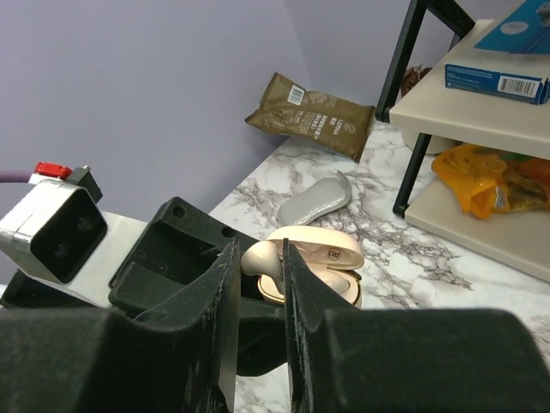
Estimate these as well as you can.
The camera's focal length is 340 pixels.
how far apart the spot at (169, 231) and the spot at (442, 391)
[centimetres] 18.8 centimetres
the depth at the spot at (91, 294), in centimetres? The depth is 18.4 centimetres.
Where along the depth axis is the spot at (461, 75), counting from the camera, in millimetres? It's 401 millimetres away.
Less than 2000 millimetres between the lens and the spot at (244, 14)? yes
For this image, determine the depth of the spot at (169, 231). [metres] About 0.200 metres.
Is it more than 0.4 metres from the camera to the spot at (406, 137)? yes
